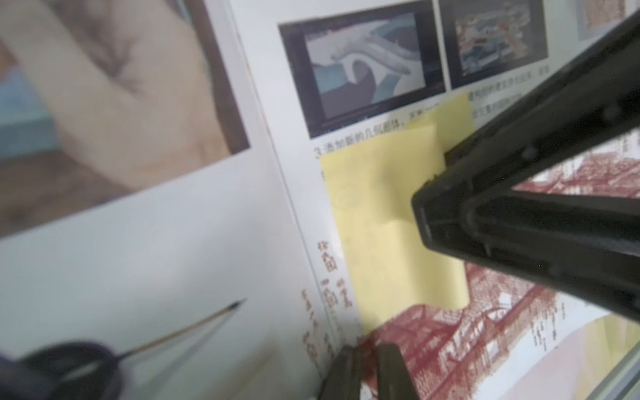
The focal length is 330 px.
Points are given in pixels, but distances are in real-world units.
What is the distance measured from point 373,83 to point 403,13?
1.9 cm

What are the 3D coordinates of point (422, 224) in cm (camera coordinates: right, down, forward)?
(3.0, 0.6, 9.1)

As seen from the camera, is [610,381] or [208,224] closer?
[208,224]

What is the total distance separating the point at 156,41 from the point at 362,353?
0.09 m

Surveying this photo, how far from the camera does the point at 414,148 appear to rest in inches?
3.49

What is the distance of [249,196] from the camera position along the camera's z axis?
7.6 cm

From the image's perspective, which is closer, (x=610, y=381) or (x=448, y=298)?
(x=448, y=298)

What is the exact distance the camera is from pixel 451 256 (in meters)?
0.09

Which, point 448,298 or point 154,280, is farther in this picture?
point 448,298

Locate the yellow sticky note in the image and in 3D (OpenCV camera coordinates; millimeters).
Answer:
(377, 207), at (16, 2, 89)

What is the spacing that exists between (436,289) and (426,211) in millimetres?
27

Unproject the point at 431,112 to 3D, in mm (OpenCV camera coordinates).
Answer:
(32, -24, 89)

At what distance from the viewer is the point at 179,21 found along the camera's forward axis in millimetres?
66

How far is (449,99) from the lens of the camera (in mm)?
91

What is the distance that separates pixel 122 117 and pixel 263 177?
0.03 m

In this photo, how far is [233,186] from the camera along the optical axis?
0.244 ft

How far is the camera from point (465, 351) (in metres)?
0.11

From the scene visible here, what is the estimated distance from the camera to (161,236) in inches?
2.81
